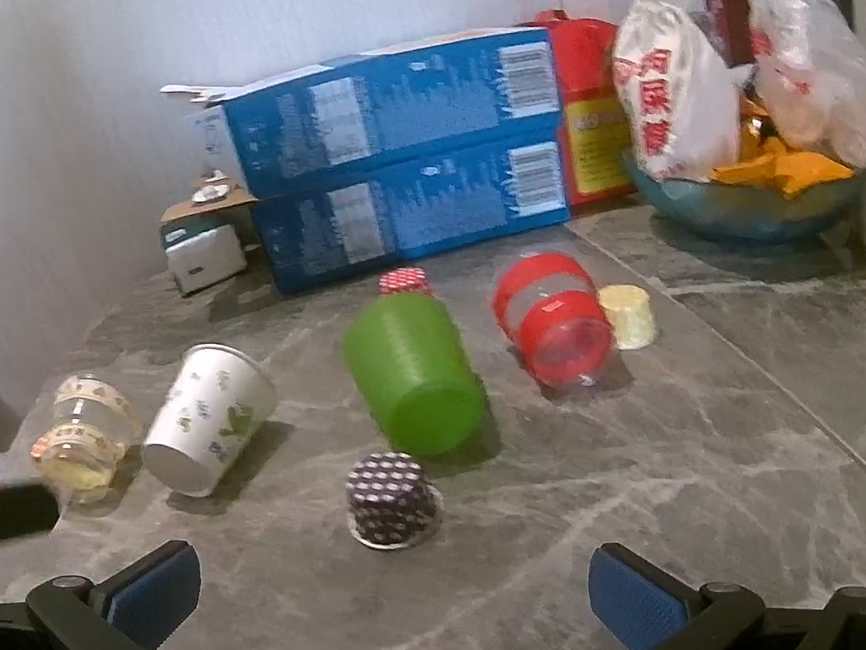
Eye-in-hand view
Do you know how wide the green plastic cup is? (in meters) -> Somewhere near 0.062 meters.
Depth estimate for the bowl, please. (in meters) -> I'd say 0.420 meters.
How long does the green plastic cup measure from end to end? (in meters) -> I make the green plastic cup about 0.100 meters.
